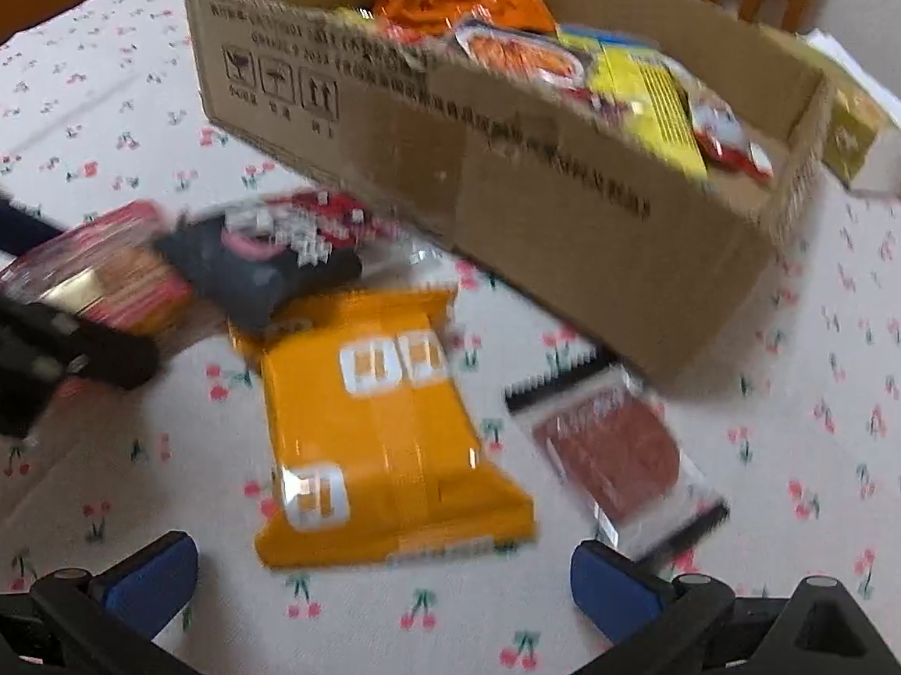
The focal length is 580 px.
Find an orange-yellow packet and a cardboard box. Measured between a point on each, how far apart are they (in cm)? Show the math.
Orange-yellow packet: at (382, 468), depth ≈ 14.2 cm
Cardboard box: at (646, 257), depth ≈ 15.2 cm
Difference across the image ≈ 9.6 cm
Depth difference = 15.2 - 14.2 = 1.0 cm
Total distance = √(difference across the image² + depth difference²) = √(9.6² + 1.0²) = 9.7 cm
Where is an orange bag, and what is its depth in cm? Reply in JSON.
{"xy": [434, 3], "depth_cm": 27.9}
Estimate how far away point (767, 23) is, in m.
0.729
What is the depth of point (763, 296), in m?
0.216
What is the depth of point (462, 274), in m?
0.209
